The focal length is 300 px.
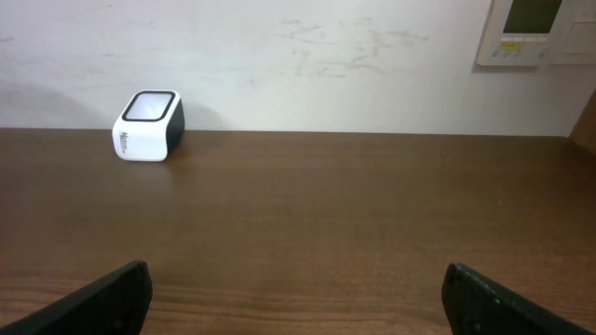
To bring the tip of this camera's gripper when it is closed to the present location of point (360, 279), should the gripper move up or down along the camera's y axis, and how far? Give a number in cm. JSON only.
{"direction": "down", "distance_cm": 8.0}

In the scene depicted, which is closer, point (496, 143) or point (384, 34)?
point (384, 34)

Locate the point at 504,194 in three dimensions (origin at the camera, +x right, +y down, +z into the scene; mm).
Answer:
(307, 42, 440)

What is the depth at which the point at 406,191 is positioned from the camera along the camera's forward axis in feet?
1.46

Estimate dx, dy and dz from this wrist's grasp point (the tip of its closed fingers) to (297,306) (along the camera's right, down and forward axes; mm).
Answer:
(2, 94, 183)

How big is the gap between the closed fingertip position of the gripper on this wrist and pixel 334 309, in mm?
207

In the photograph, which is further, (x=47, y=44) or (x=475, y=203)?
(x=47, y=44)

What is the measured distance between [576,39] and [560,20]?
0.05 metres

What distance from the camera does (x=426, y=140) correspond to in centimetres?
60.6

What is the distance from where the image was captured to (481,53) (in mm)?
559

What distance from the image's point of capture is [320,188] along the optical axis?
448mm

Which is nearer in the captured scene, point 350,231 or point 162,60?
point 350,231

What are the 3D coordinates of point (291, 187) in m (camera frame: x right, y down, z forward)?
(-0.006, 0.031, 0.450)

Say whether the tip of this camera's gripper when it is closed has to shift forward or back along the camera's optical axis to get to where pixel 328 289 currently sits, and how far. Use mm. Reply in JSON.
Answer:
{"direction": "forward", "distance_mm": 199}

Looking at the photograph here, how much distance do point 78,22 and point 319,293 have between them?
0.61 m

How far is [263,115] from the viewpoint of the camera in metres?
0.62

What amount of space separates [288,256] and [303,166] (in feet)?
0.67

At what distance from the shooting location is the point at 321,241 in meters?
0.35

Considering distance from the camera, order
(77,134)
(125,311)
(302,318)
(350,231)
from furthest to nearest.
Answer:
(77,134) > (350,231) > (302,318) > (125,311)

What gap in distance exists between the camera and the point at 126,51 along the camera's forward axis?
1.842 ft

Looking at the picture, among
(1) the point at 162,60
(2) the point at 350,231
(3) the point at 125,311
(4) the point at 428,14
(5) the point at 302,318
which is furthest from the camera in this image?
(1) the point at 162,60

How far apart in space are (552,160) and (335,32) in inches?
17.88

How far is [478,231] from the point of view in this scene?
0.37 metres

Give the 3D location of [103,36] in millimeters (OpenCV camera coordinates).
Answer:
(-351, -238, 549)

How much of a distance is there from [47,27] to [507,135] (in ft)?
3.03

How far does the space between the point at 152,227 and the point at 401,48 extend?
0.51 metres

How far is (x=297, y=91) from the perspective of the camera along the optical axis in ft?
1.96
